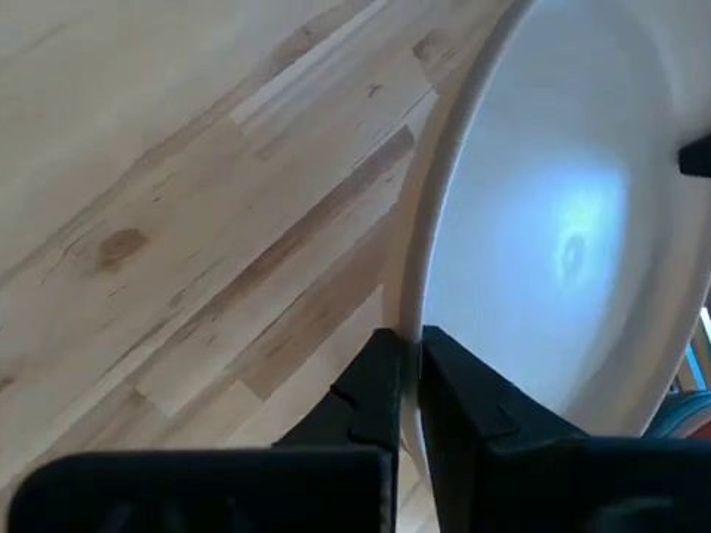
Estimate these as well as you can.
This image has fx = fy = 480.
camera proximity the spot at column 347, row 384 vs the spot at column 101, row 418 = spot at column 347, row 384
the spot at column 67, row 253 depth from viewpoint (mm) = 289
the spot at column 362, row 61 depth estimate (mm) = 361
